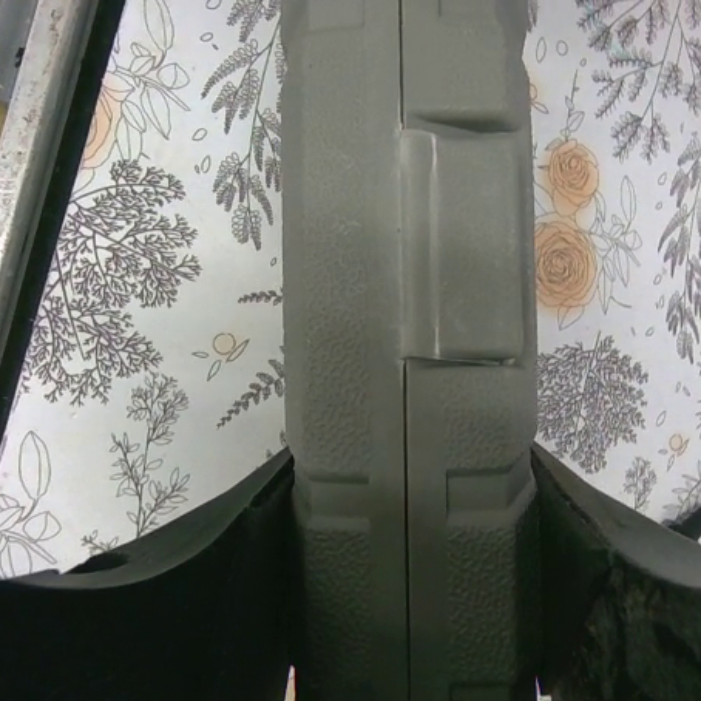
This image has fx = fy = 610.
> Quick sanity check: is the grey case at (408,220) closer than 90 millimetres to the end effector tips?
Yes.
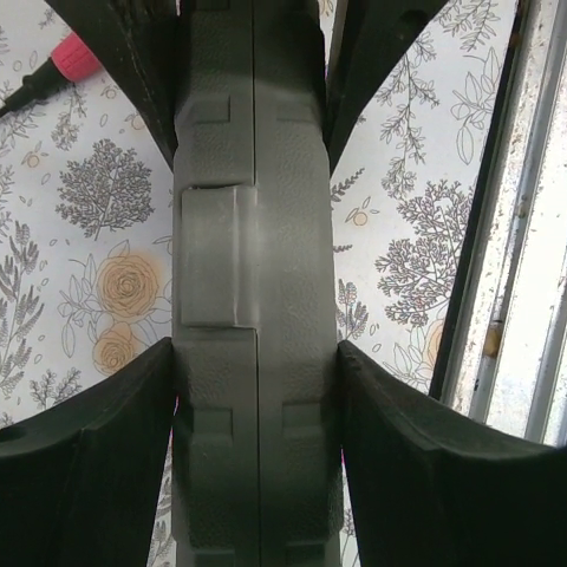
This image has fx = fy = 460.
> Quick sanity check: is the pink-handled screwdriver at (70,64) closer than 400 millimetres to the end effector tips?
Yes.
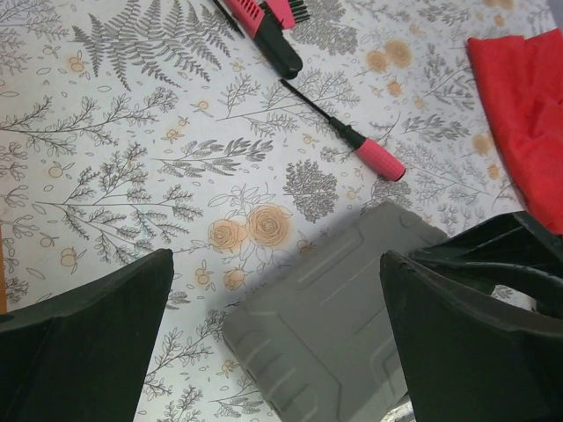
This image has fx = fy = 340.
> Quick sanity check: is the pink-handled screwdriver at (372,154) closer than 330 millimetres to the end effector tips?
Yes.
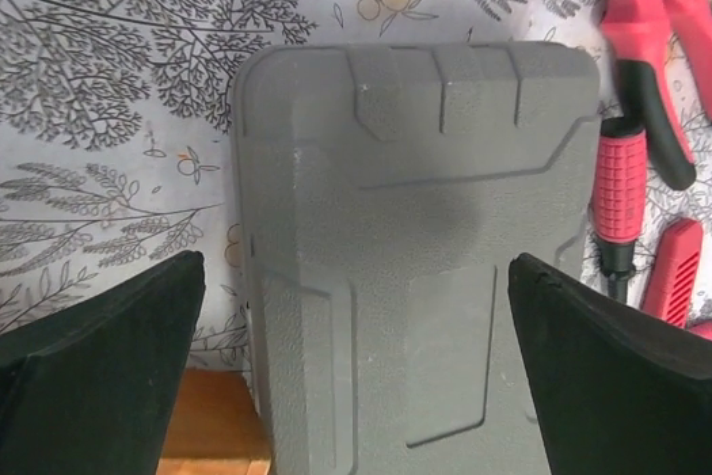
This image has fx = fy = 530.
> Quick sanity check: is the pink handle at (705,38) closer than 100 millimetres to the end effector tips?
No.
